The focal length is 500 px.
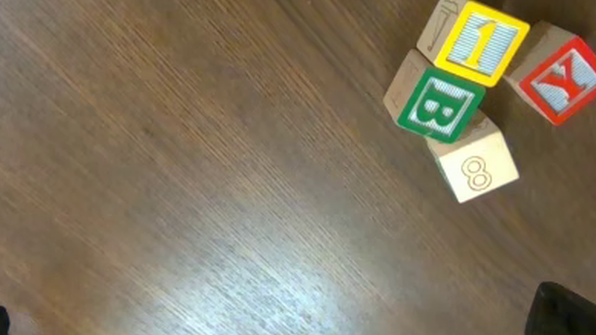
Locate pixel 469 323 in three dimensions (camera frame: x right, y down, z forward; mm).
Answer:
(109, 100, 332)

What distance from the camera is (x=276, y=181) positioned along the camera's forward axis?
27.8cm

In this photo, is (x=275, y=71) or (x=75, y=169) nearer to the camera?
(x=275, y=71)

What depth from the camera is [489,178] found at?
0.246m

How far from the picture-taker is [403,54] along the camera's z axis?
246mm

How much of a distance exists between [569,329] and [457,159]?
0.541ft

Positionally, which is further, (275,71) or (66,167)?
(66,167)

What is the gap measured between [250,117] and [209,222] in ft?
0.236

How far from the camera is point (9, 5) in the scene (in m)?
0.226

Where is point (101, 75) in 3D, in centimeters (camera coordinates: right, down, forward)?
(-10.1, -4.7, 24.5)

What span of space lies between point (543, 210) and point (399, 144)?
0.308 ft

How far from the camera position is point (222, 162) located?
0.891 ft

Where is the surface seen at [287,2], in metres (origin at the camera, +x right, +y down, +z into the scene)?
(-0.005, -0.078, 0.232)

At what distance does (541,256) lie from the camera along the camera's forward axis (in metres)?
0.308

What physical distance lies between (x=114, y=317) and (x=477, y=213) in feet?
0.777

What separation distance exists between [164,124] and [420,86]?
0.130 meters

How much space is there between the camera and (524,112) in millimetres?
263

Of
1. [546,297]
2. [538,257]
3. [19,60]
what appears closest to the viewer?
[546,297]

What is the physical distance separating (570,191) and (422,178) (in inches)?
3.25

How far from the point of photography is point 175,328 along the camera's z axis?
1.080ft

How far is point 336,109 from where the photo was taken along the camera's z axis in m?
0.259

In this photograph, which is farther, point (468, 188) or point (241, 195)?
point (241, 195)

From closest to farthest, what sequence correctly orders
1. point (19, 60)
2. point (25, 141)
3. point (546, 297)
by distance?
point (546, 297)
point (19, 60)
point (25, 141)
